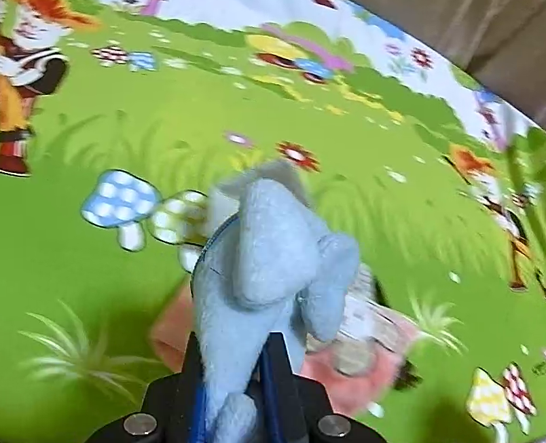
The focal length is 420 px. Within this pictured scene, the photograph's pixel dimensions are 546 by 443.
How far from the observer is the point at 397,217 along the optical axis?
39.2 centimetres

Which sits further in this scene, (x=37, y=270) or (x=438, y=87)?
(x=438, y=87)

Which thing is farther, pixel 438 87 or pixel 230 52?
pixel 438 87

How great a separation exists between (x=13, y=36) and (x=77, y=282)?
25.7 centimetres

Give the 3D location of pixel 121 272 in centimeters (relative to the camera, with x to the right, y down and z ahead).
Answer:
(-8.9, 3.0, 23.4)

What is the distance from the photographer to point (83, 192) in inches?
10.04

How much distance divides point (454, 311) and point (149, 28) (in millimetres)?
428

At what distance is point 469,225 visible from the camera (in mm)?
456

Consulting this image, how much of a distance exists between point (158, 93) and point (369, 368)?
0.924 ft

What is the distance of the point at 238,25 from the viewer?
0.51 m

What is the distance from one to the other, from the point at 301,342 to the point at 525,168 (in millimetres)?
637

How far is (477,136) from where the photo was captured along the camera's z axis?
648 mm

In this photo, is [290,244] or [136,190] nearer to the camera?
[290,244]

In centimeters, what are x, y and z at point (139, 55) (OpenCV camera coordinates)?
(-12.8, -16.5, 37.7)

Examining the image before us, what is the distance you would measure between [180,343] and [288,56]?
0.42 metres

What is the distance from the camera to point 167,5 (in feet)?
1.56

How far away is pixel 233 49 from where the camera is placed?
464 mm

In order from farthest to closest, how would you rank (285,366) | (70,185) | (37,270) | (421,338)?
(421,338)
(70,185)
(37,270)
(285,366)

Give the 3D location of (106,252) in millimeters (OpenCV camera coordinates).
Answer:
(-99, 18, 238)

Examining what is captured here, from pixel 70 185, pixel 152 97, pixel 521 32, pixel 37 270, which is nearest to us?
pixel 37 270

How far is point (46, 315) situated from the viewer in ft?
0.65

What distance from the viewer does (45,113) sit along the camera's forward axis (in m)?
0.28

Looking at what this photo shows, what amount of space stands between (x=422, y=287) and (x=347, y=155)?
0.15m
